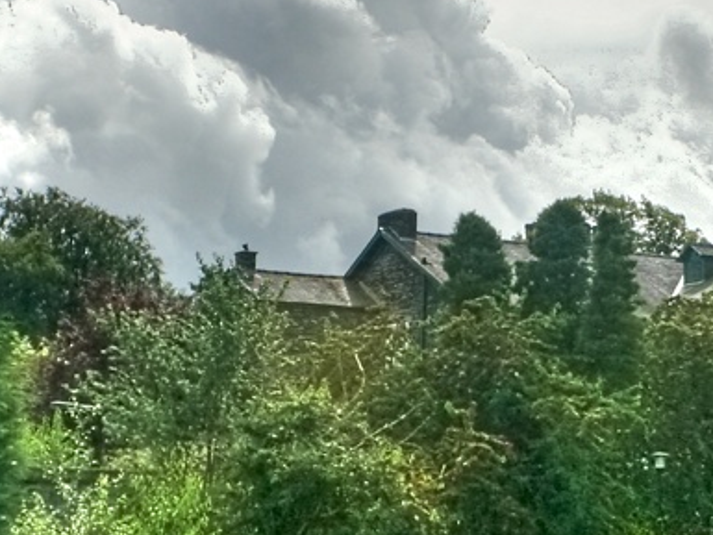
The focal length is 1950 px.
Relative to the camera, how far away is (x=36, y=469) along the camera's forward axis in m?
43.5

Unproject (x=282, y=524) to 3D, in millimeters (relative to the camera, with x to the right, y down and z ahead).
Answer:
(-1596, 5547, 41853)

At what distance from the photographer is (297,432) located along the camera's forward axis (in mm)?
42615

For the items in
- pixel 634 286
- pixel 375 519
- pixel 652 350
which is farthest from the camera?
pixel 634 286

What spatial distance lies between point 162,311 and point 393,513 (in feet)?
113

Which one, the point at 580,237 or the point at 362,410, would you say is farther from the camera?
the point at 580,237

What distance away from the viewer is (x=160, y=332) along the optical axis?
180 feet

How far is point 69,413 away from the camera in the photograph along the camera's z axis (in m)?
65.4

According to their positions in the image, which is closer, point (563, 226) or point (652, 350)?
point (652, 350)

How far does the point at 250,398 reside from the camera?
48199mm

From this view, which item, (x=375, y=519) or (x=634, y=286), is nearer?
(x=375, y=519)

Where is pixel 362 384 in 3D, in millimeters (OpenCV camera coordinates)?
(151, 3145, 52425)

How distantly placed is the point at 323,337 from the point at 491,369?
1156 centimetres

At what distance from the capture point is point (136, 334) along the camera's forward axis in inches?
2166

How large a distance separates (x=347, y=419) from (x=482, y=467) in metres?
3.41

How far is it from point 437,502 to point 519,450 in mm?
3947

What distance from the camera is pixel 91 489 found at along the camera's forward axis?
43.3 meters

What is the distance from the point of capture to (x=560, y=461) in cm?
4665

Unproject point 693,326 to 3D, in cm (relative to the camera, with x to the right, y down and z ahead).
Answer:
(884, 155, 5091)

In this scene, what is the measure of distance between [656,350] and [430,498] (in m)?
9.98

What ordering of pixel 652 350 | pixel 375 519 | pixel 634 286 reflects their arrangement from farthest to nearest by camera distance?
pixel 634 286
pixel 652 350
pixel 375 519

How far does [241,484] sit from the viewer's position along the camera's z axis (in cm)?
4235

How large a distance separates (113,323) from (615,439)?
26756 millimetres
